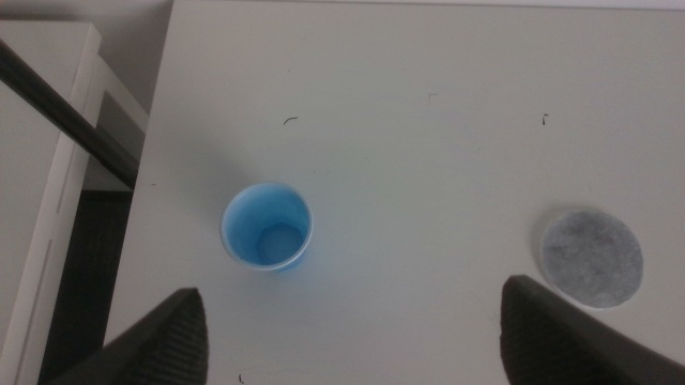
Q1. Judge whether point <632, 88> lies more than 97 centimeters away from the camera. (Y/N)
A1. N

